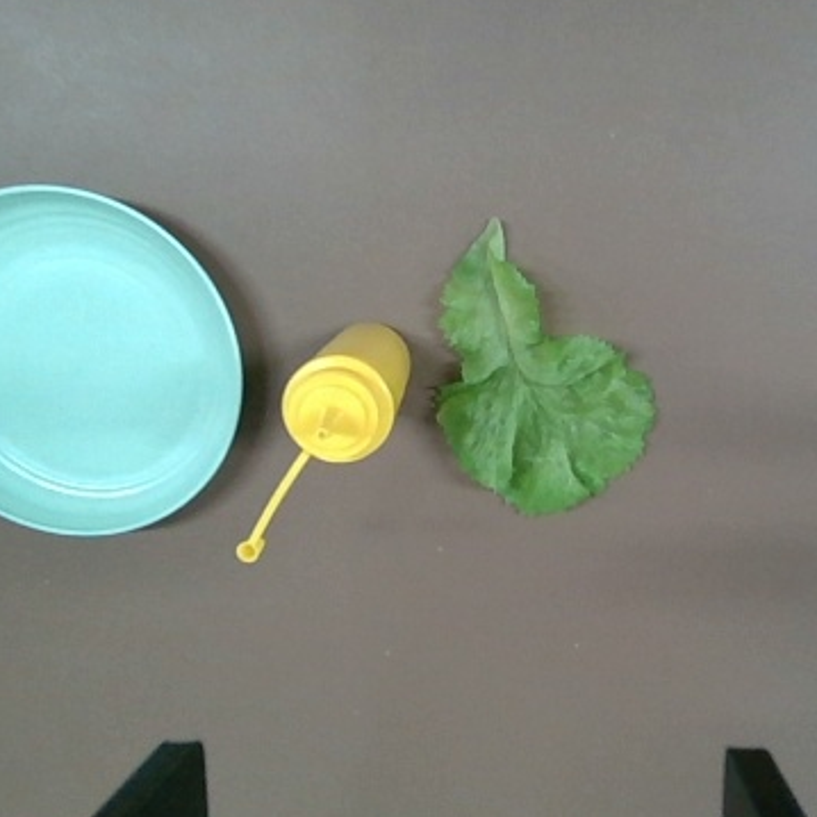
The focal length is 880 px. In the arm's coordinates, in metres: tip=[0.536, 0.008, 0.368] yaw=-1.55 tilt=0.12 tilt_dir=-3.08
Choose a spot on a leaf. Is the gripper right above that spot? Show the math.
Leaf: pixel (542, 415)
Where the gripper would land: (503, 409)
Offset right in the image: about 0.023 m
Offset up in the image: about -0.004 m
Image right, in the arm's axes = (cos(yaw), sin(yaw)) = (cos(-1.55), sin(-1.55)) = (0.021, -1.000)
Image up, in the arm's axes = (-sin(yaw), cos(yaw)) = (1.000, 0.021)
Move = offset right * image right + offset up * image up = 0.023 * (0.021, -1.000) + (-0.004) * (1.000, 0.021) = (-0.004, -0.023) m
New position = tip + move = (0.536, 0.008) + (-0.004, -0.023) = (0.532, -0.015) m
Length of the move = sqrt((-0.004)^2 + (-0.023)^2) = 0.023 m
Lined up (within 0.02 m)? 0.023 >= 0.02, so no
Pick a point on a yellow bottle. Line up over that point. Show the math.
Yellow bottle: pixel (340, 399)
Where the gripper would land: (503, 409)
Offset right in the image: about -0.065 m
Offset up in the image: about 0.031 m
Image right, in the arm's axes = (cos(yaw), sin(yaw)) = (cos(-1.55), sin(-1.55)) = (0.021, -1.000)
Image up, in the arm's axes = (-sin(yaw), cos(yaw)) = (1.000, 0.021)
Move = offset right * image right + offset up * image up = -0.065 * (0.021, -1.000) + 0.031 * (1.000, 0.021) = (0.030, 0.066) m
New position = tip + move = (0.536, 0.008) + (0.030, 0.066) = (0.566, 0.074) m
Length of the move = sqrt(0.030^2 + 0.066^2) = 0.072 m
Lined up before moving (within 0.02 m)? 0.072 >= 0.02, so no
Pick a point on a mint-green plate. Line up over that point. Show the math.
Mint-green plate: pixel (62, 365)
Where the gripper would land: (503, 409)
Offset right in the image: about -0.256 m
Offset up in the image: about 0.026 m
Image right, in the arm's axes = (cos(yaw), sin(yaw)) = (cos(-1.55), sin(-1.55)) = (0.021, -1.000)
Image up, in the arm's axes = (-sin(yaw), cos(yaw)) = (1.000, 0.021)
Move = offset right * image right + offset up * image up = -0.256 * (0.021, -1.000) + 0.026 * (1.000, 0.021) = (0.021, 0.257) m
New position = tip + move = (0.536, 0.008) + (0.021, 0.257) = (0.557, 0.265) m
Length of the move = sqrt(0.021^2 + 0.257^2) = 0.258 m
Lined up before moving (within 0.02 m)? 0.258 >= 0.02, so no
